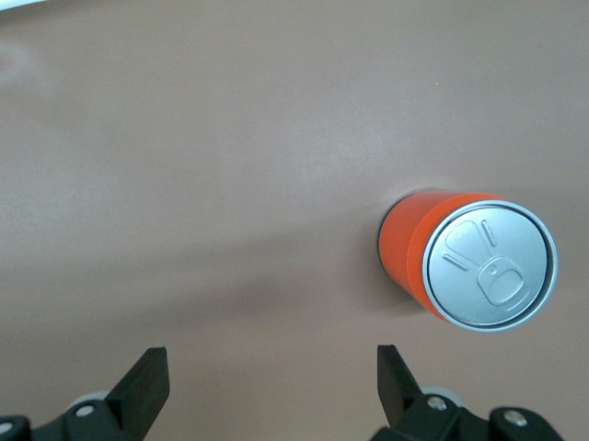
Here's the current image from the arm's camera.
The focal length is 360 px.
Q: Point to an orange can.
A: (469, 262)
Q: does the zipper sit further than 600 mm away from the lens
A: The camera can't see the zipper from here.
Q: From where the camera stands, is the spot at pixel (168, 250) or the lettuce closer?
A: This photo doesn't show any lettuce.
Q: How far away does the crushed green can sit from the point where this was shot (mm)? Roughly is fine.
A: I can't spot any crushed green can.
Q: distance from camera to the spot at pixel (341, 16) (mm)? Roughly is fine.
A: I'd say 591 mm.
